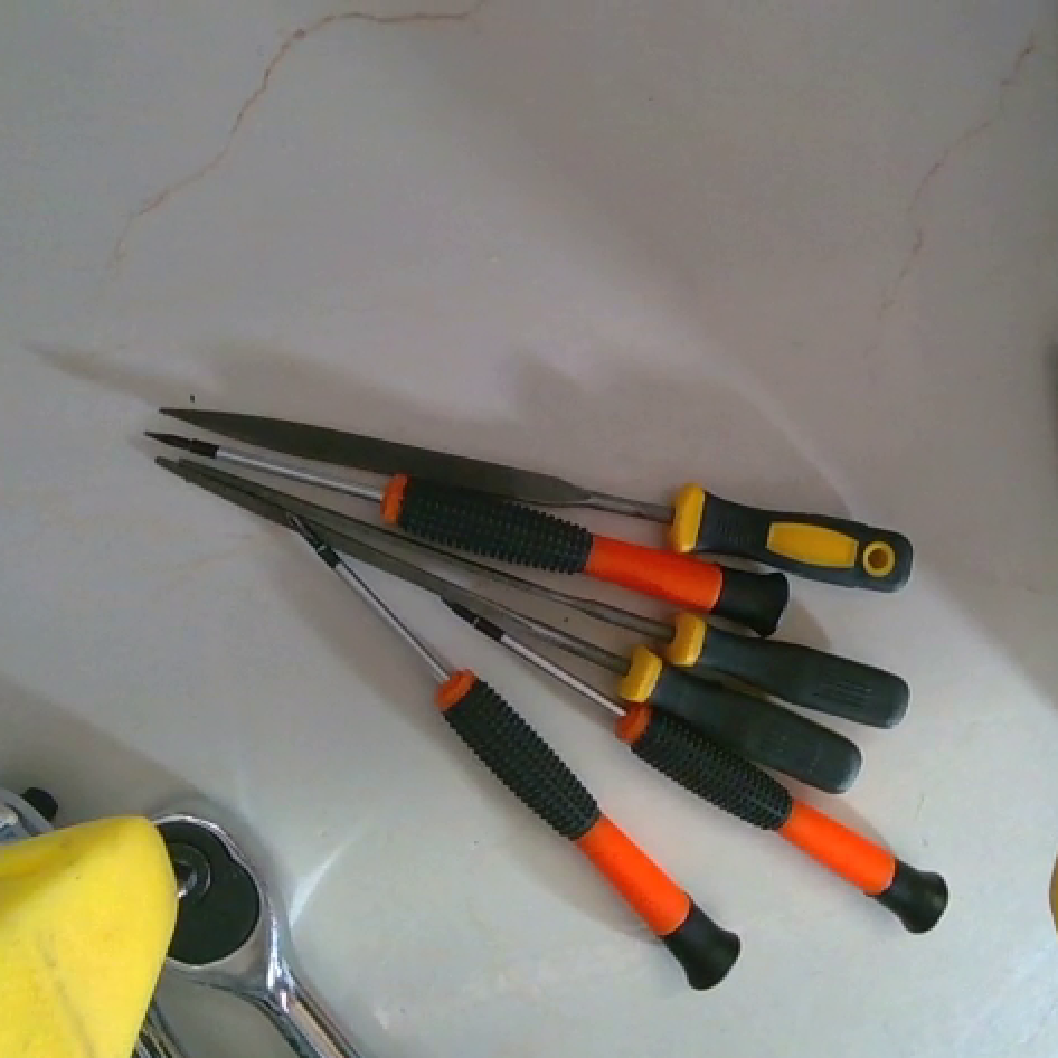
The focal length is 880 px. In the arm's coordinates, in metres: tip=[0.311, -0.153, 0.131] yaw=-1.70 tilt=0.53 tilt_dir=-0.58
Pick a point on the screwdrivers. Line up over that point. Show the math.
Screwdrivers: at (710, 768)
Going straight down, the gripper lands at: (492, 707)
Error right in the image: about 0.049 m
Error up in the image: about -0.016 m
Image right, in the arm's axes = (cos(yaw), sin(yaw)) = (cos(-1.70), sin(-1.70)) = (-0.129, -0.992)
Image up, in the arm's axes = (-sin(yaw), cos(yaw)) = (0.992, -0.129)
Move = error right * image right + error up * image up = 0.049 * (-0.129, -0.992) + (-0.016) * (0.992, -0.129) = (-0.022, -0.047) m
New position = tip + move = (0.311, -0.153) + (-0.022, -0.047) = (0.289, -0.200) m
Length of the move = sqrt((-0.022)^2 + (-0.047)^2) = 0.052 m
Lined up before moving (within 0.02 m)? 0.052 >= 0.02, so no
